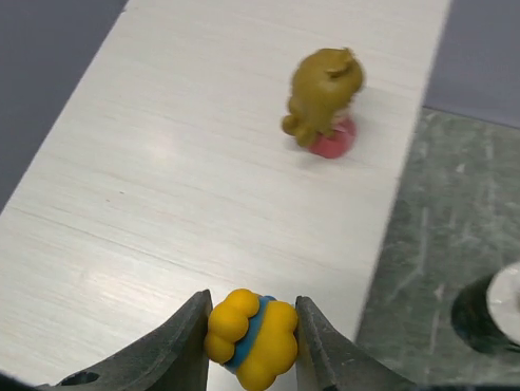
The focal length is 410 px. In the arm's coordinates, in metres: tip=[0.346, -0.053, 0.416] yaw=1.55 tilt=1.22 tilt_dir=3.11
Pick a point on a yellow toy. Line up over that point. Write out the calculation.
Yellow toy: pixel (251, 340)
Where the gripper would land: (256, 303)
Offset right in the picture ≈ -0.001 m
Offset up in the picture ≈ -0.016 m
Picture right, in the arm's axes = (cos(yaw), sin(yaw)) = (cos(1.55), sin(1.55)) = (0.021, 1.000)
Picture up, in the arm's axes = (-sin(yaw), cos(yaw)) = (-1.000, 0.021)
Move = offset right × picture right + offset up × picture up = -0.001 × (0.021, 1.000) + (-0.016) × (-1.000, 0.021) = (0.016, -0.001) m
New position = tip + move = (0.346, -0.053) + (0.016, -0.001) = (0.362, -0.054) m
Length of the move = √(0.016² + (-0.001)²) = 0.016 m
Lined up already (within 0.02 m)? 0.016 < 0.02, so yes
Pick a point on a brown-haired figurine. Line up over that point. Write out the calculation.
Brown-haired figurine: pixel (327, 81)
Where the gripper would land: (256, 303)
Offset right in the picture ≈ 0.030 m
Offset up in the picture ≈ 0.103 m
Picture right, in the arm's axes = (cos(yaw), sin(yaw)) = (cos(1.55), sin(1.55)) = (0.021, 1.000)
Picture up, in the arm's axes = (-sin(yaw), cos(yaw)) = (-1.000, 0.021)
Move = offset right × picture right + offset up × picture up = 0.030 × (0.021, 1.000) + 0.103 × (-1.000, 0.021) = (-0.102, 0.032) m
New position = tip + move = (0.346, -0.053) + (-0.102, 0.032) = (0.244, -0.021) m
Length of the move = √((-0.102)² + 0.032²) = 0.107 m
Lined up already (within 0.02 m)? 0.107 ≥ 0.02, so no
